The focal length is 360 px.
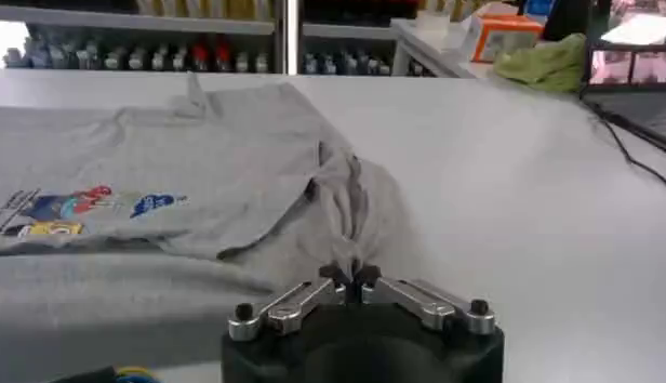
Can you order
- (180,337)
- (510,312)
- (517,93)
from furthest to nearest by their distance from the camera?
1. (517,93)
2. (510,312)
3. (180,337)

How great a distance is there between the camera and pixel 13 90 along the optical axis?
1.575ft

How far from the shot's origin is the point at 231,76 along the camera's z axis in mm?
597

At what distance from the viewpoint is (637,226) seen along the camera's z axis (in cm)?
35.4

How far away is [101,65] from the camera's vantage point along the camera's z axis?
1.250m

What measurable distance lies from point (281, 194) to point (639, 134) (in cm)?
58.4

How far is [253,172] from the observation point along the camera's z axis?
1.169ft

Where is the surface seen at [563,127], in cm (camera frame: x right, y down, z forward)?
(36.1, -10.0, 54.8)

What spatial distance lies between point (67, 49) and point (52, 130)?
110.0cm

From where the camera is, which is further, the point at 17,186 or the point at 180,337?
the point at 17,186

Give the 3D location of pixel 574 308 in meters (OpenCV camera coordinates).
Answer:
(0.183, 0.089, 0.263)

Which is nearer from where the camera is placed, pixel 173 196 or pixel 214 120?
pixel 173 196

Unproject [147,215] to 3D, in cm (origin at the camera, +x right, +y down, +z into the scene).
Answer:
(-14.8, 1.9, 28.8)

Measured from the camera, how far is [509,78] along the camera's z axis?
729 mm

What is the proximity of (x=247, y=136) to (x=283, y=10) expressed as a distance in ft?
2.903

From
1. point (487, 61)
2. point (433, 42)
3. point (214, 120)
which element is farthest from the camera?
point (433, 42)

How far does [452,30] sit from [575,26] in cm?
39.1

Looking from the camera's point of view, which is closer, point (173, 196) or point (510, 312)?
point (510, 312)

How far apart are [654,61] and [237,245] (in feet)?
2.857

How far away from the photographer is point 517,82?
0.722 meters

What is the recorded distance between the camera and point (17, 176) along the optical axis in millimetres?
324

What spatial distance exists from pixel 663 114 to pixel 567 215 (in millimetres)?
445

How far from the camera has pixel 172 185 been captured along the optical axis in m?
0.335
